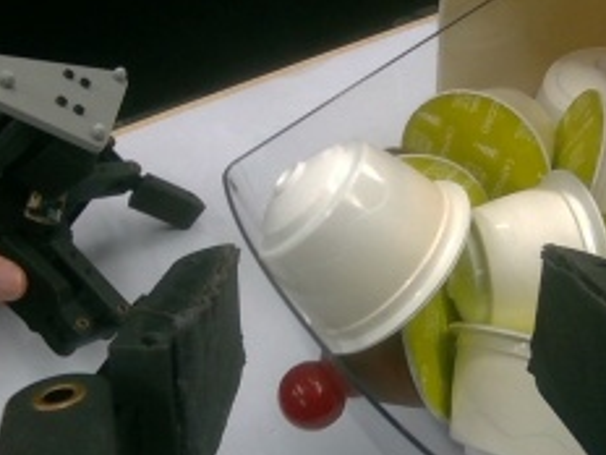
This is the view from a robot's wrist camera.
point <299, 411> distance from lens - 13.6 cm
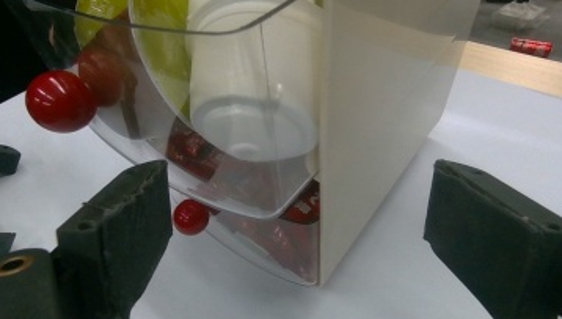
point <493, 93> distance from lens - 29.1 cm
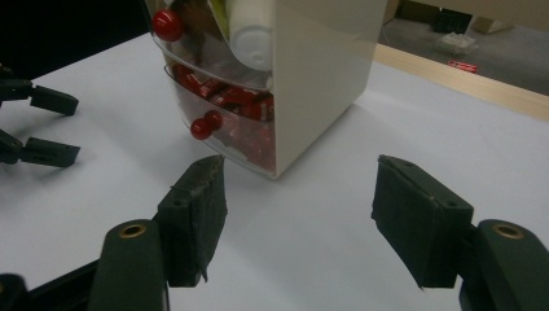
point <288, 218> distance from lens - 23.0 cm
